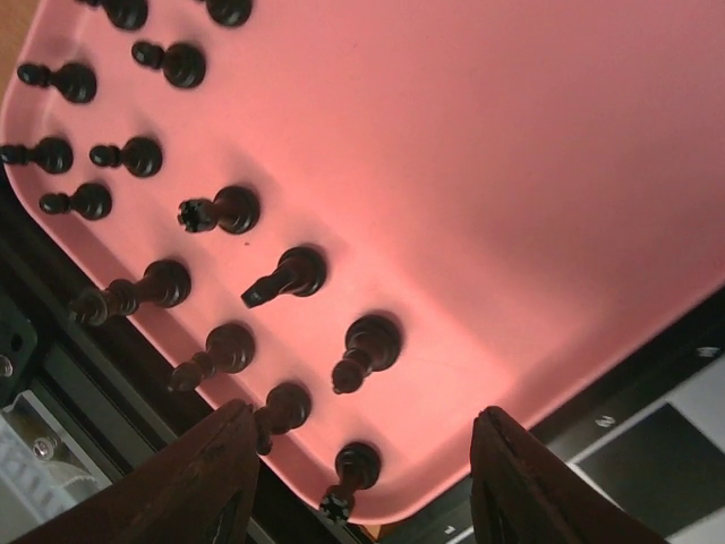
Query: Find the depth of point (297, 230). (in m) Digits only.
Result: 0.157
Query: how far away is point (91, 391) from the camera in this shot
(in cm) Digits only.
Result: 21.7
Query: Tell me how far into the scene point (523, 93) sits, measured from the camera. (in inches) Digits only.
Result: 4.9
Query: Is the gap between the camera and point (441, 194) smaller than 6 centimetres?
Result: Nope
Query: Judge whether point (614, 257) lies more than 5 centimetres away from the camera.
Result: Yep
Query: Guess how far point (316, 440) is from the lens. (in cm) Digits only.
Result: 17.3
